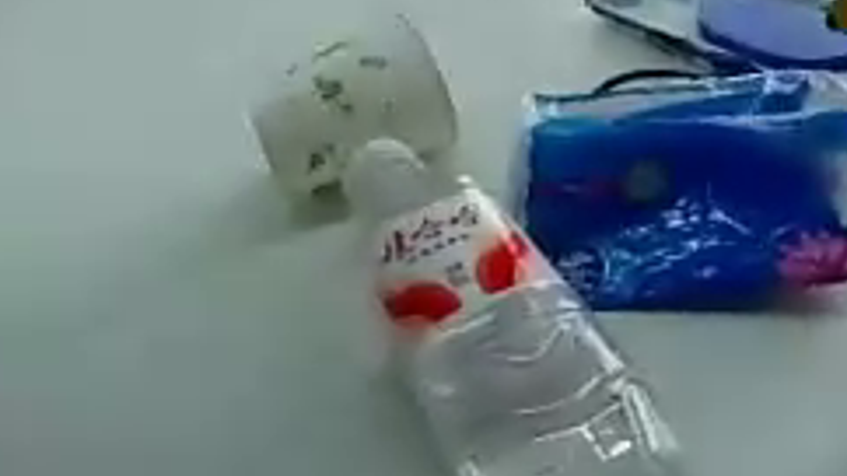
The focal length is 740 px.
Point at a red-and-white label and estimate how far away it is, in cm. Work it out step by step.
Pixel: (453, 257)
Opposite edges: (378, 286), (517, 229)
Apparent span = sqrt((517 - 378)^2 + (286 - 229)^2) = 150 px
Actual span ≈ 4.4 cm
Distance from the camera = focal length * actual span / apparent span = 740 * 4.4 / 150 = 21.7 cm
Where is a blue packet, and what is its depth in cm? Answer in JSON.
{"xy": [684, 190], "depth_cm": 27.5}
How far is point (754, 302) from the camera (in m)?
0.261
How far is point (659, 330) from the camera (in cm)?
25.6
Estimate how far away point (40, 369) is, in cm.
26.1
